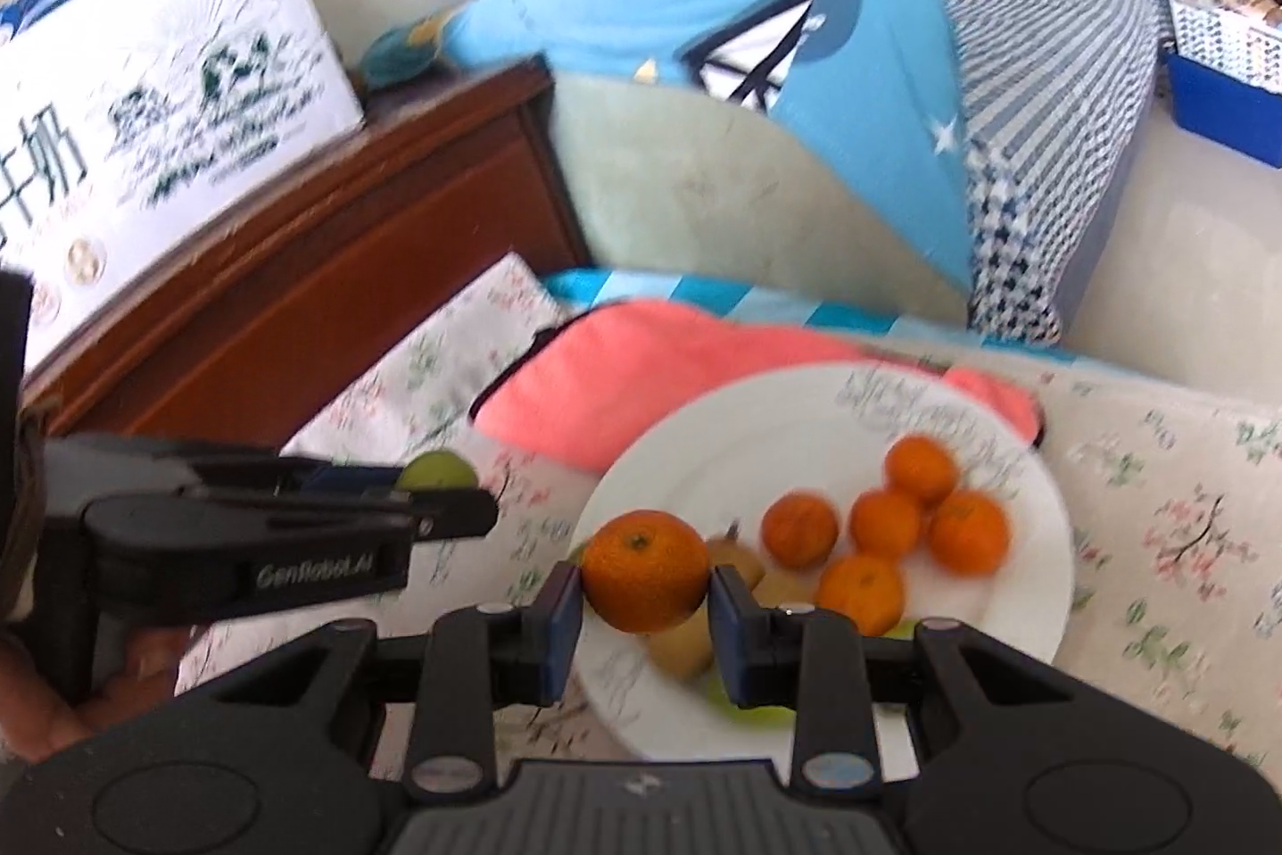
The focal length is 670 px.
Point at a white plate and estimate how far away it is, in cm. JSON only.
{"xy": [816, 428], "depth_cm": 30.1}
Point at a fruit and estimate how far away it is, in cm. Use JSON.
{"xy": [796, 529], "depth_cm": 24.4}
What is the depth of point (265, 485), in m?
0.21
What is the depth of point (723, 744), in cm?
20.7
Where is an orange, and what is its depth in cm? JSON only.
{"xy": [648, 565], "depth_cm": 13.6}
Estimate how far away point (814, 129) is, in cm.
33.6
